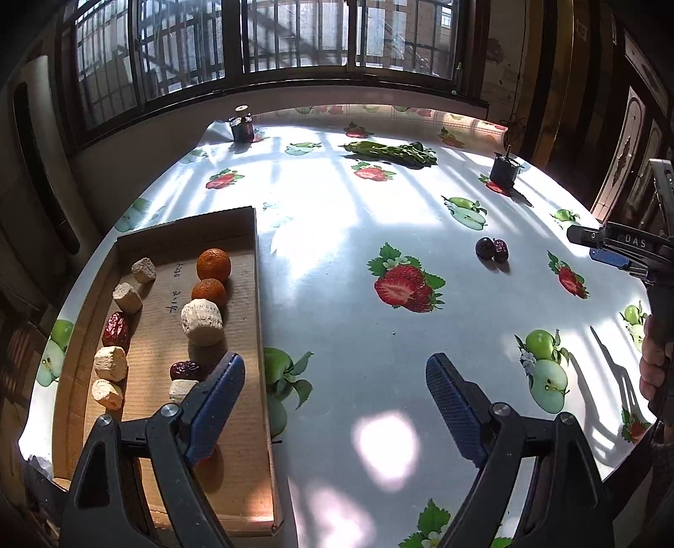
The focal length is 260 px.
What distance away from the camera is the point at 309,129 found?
60.3 centimetres

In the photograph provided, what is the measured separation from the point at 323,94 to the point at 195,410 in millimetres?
1345

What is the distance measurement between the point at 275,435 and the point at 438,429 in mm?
116

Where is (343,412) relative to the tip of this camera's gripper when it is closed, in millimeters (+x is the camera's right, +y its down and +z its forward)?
(6, 56, 36)

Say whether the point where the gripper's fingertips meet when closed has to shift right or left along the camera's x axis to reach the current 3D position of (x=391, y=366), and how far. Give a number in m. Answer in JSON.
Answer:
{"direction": "right", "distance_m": 0.043}

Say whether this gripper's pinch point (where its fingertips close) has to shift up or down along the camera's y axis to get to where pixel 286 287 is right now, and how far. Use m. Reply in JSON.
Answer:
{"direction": "up", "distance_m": 0.032}

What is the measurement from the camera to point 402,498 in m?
0.123

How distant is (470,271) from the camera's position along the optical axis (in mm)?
261

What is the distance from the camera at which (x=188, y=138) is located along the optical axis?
107.3 cm

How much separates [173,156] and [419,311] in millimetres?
1538

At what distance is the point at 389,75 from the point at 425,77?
202 millimetres

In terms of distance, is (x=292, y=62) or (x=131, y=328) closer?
(x=131, y=328)

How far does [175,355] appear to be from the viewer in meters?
0.185

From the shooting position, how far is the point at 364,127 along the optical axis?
598 millimetres

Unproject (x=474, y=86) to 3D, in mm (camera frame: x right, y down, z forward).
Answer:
(748, -1067, 940)

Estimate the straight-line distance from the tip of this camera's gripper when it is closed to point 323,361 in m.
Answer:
0.069

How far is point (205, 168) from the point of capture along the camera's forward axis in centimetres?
45.7

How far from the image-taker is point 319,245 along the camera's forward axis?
28.5 centimetres

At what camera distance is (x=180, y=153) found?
1.125 meters

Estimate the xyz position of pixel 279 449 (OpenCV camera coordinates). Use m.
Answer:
(-0.038, 0.112, 0.147)

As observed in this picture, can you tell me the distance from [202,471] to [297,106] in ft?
4.464

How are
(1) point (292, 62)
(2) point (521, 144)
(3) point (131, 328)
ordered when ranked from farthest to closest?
1. (2) point (521, 144)
2. (1) point (292, 62)
3. (3) point (131, 328)

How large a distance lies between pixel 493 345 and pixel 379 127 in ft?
2.023

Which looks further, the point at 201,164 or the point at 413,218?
the point at 201,164

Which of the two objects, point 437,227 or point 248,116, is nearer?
point 437,227

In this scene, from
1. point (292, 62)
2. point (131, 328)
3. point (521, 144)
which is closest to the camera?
point (131, 328)

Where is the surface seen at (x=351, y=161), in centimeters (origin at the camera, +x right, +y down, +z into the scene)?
(3.0, -23.2, 45.2)
